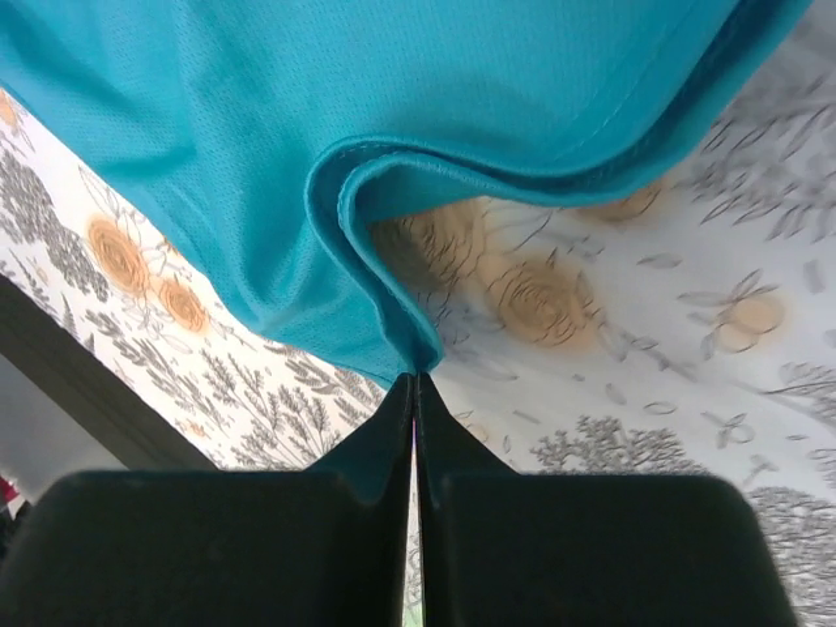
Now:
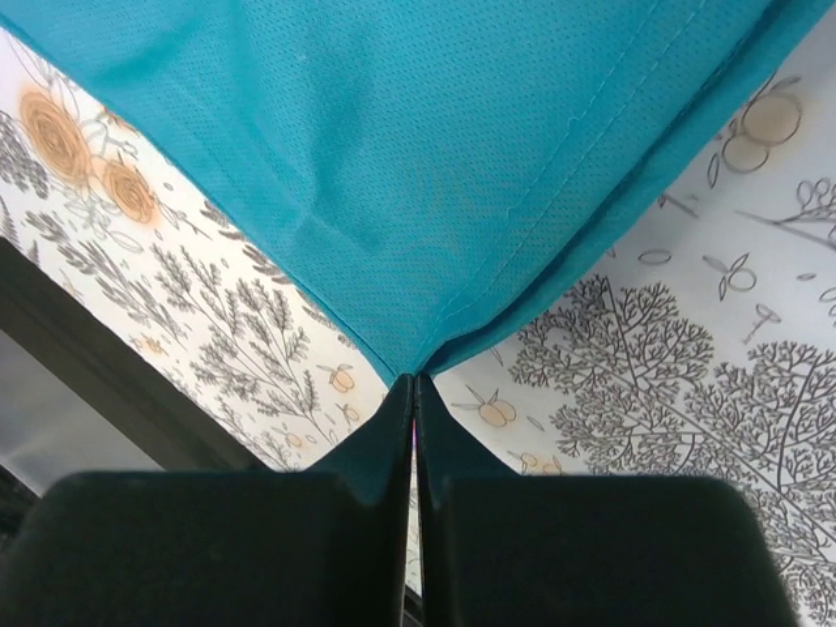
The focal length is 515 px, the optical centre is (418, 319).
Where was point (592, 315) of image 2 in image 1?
[605, 448]
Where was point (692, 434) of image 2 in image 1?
hidden
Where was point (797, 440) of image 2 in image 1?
[802, 571]
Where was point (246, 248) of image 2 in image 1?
[288, 362]
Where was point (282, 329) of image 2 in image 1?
[320, 430]
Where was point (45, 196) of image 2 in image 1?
[104, 300]
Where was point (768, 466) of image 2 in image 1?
hidden
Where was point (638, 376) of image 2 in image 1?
hidden
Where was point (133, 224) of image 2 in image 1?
[185, 331]
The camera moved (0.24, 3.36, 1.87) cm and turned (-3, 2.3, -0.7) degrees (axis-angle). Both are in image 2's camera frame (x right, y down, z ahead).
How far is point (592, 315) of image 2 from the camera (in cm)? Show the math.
Same point in image 1: (605, 448)
Lens distortion: small
Without the rotation = (605, 448) rotated by (3, -2.3, 0.7) degrees = (579, 420)
Shift in y = 420 - 315 = 105 px
Pixels from centre = 420 - 319 = 101 px
Depth = (focal length * move down - pixels from centre * move ahead) / shift = (515 * 3.36 - 101 * 1.87) / 105 = (1730.4 - 188.87) / 105 = 1541.53 / 105 = 14.7 cm
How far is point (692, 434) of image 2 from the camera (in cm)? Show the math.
Same point in image 1: hidden, so can't triangulate
Depth ~ 15.0 cm
